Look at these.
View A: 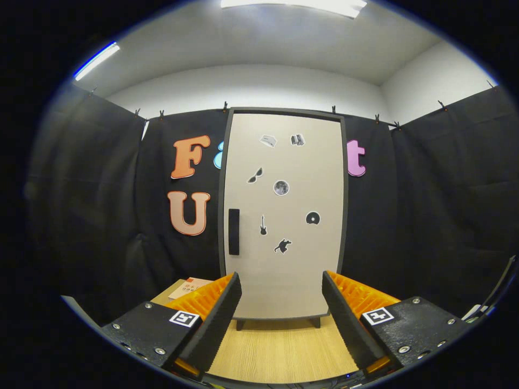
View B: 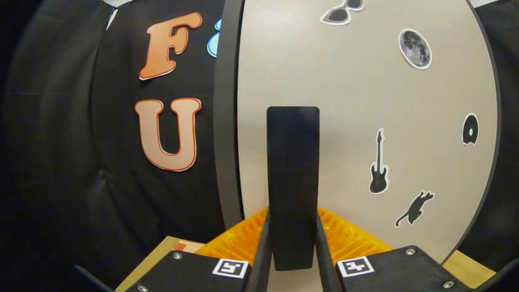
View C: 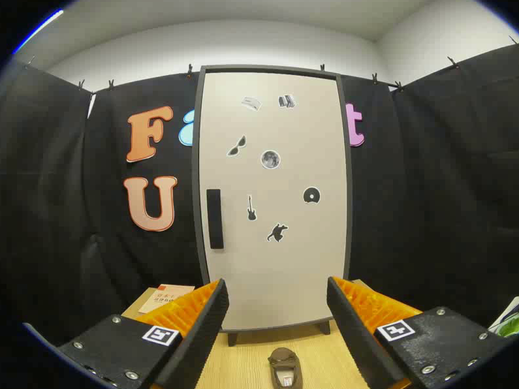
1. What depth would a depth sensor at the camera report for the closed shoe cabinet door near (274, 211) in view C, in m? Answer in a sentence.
I'd say 0.416 metres.
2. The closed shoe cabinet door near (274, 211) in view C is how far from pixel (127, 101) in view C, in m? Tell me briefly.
About 1.068 metres apart.
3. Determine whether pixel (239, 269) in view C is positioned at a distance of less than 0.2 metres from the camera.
no
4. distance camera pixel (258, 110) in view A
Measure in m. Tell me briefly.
Looks like 0.384 metres.
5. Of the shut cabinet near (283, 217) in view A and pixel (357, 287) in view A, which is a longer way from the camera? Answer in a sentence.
The shut cabinet near (283, 217) in view A is further.
